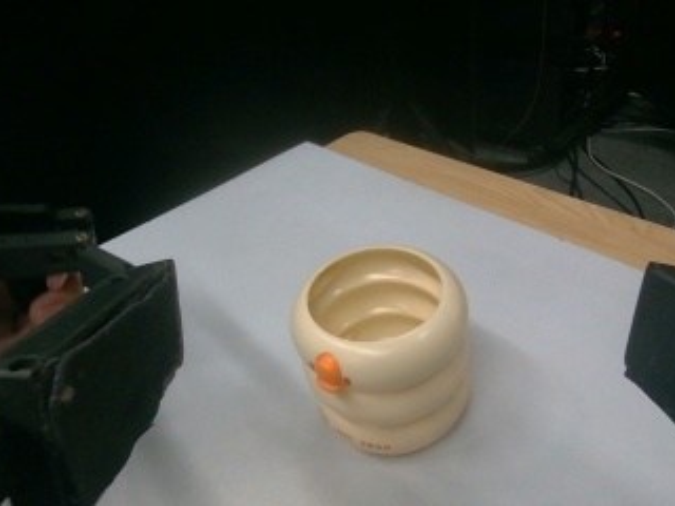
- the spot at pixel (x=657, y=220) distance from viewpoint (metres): 1.34
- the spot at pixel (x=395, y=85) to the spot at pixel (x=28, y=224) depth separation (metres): 1.41
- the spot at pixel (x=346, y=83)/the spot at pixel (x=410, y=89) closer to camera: spot at pixel (x=346, y=83)
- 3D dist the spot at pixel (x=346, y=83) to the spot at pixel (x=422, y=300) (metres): 1.22
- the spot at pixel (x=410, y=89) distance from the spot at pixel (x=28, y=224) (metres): 1.60
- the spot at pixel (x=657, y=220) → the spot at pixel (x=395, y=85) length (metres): 0.96
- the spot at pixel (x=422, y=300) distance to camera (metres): 0.30
